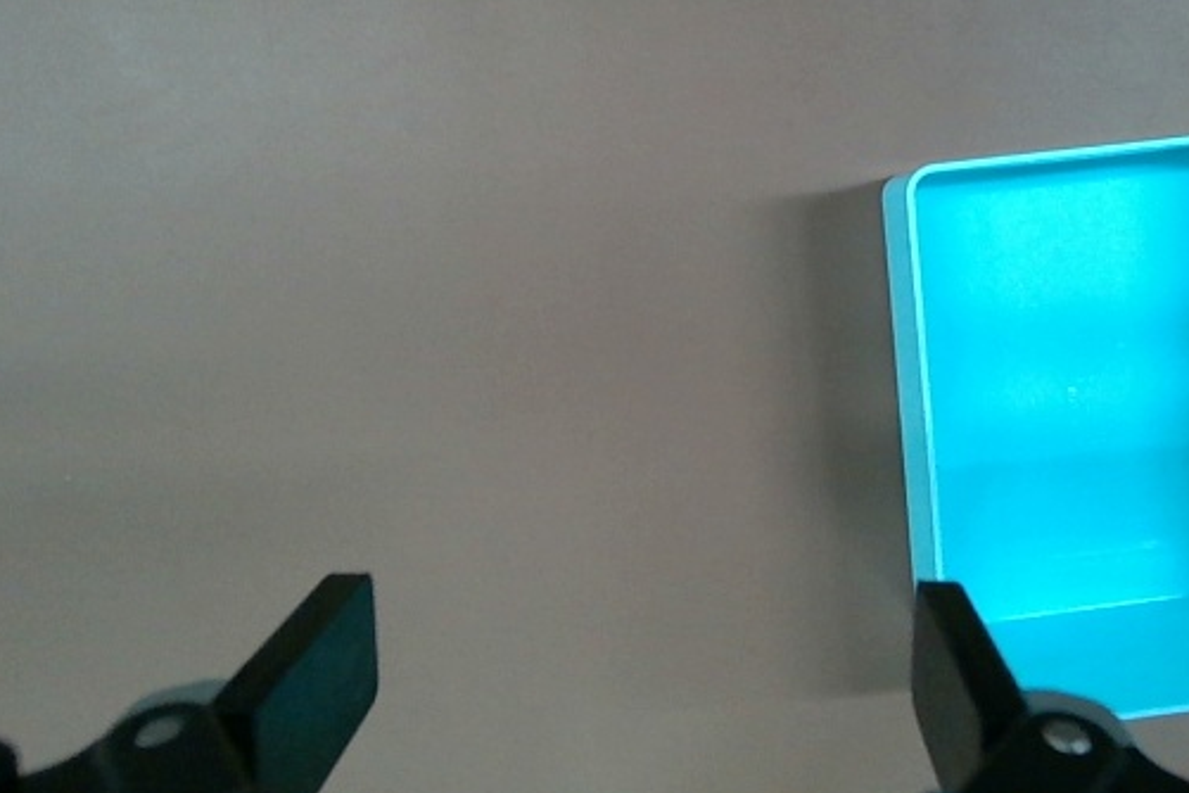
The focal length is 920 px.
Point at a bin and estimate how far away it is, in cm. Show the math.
Location: (1135, 426)
Edges: (1119, 146), (1164, 714)
Apparent span = sqrt((1164 - 1119)^2 + (714 - 146)^2) = 570 px
True span ≈ 33.3 cm
Distance from the camera = focal length * true span / apparent span = 920 * 33.3 / 570 = 53.7 cm
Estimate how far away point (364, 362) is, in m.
0.567
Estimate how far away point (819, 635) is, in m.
0.602
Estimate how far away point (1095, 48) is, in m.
0.564
